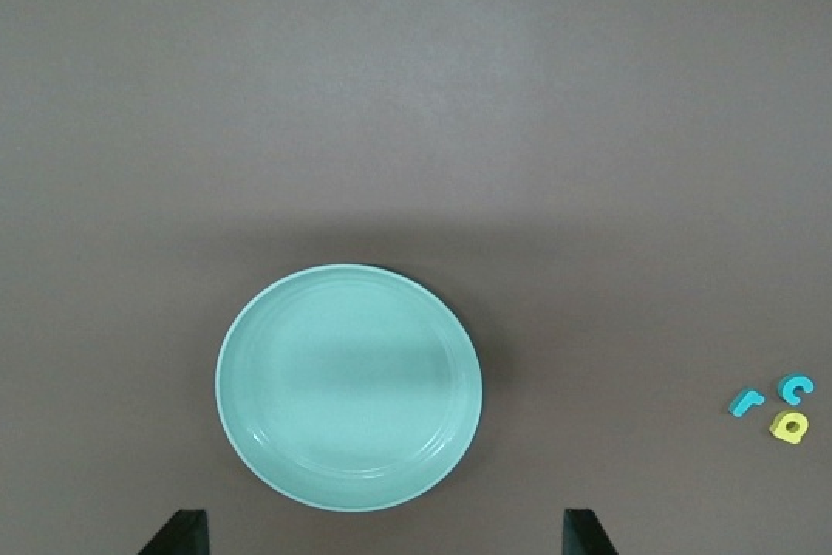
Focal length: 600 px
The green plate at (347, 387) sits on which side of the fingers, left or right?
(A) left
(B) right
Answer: A
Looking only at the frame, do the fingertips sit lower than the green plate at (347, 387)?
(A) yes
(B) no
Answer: A
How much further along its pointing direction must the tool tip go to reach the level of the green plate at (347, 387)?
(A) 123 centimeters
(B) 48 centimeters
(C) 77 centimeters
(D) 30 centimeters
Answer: D
